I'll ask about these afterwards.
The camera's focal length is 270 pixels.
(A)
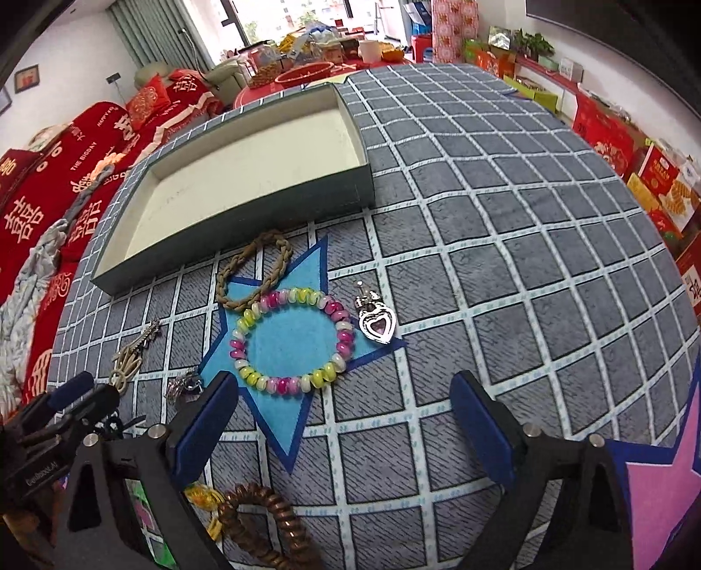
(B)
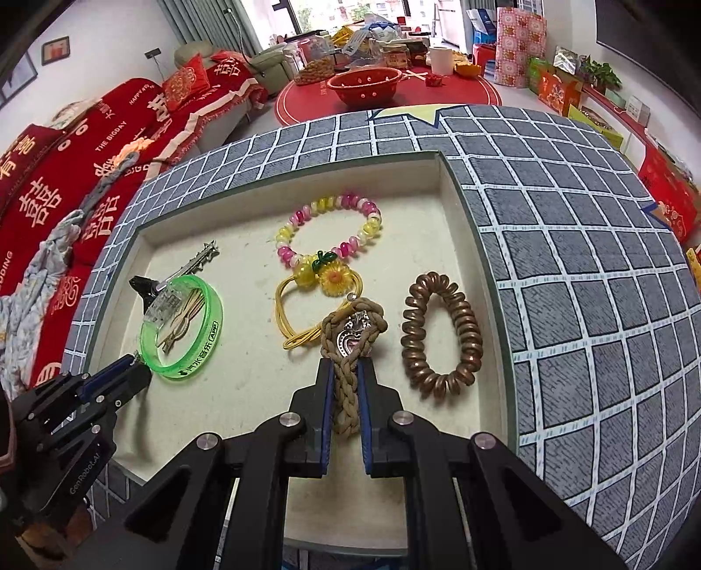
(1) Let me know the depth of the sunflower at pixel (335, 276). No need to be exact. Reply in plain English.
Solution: Approximately 0.15 meters.
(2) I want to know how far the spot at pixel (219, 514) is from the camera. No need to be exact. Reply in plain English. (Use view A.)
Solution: Maybe 0.10 meters.
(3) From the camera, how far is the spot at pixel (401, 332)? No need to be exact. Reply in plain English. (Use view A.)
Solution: Depth: 0.14 meters.
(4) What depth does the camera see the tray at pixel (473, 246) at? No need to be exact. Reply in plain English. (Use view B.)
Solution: The depth is 0.12 meters.
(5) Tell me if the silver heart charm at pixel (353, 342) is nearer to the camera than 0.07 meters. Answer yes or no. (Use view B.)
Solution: No
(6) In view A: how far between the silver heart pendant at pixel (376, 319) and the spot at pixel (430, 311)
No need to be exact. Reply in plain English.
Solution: About 0.03 meters, straight-line.
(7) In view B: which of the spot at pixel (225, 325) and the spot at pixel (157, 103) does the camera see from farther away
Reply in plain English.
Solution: I'd go with the spot at pixel (157, 103).
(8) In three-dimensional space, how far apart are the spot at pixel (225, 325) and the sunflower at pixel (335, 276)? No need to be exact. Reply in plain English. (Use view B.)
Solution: I'd say 0.08 meters.
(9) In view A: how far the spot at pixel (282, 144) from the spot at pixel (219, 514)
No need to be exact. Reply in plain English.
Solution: Estimated: 0.32 meters.
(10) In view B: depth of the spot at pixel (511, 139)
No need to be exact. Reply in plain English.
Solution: The depth is 0.20 meters.
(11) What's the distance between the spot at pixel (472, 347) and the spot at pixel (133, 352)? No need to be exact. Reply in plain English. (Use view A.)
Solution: Best guess: 0.24 meters.
